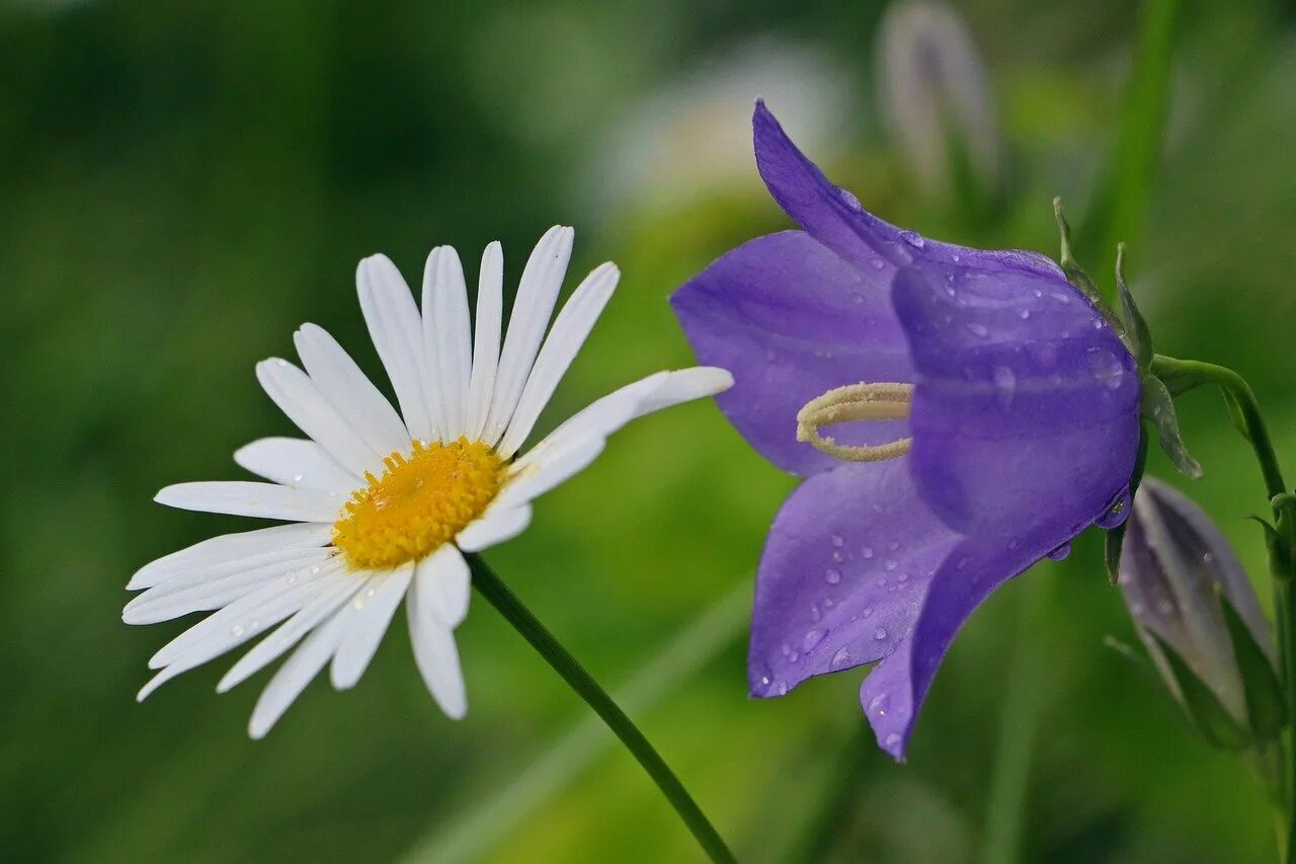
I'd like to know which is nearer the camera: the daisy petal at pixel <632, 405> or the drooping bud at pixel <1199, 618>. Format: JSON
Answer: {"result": "daisy petal"}
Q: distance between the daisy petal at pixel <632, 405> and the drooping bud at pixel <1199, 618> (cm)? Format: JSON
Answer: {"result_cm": 5.2}
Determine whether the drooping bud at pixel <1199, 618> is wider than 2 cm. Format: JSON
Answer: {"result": false}
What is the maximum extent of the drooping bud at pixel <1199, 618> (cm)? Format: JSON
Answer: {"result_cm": 2.1}
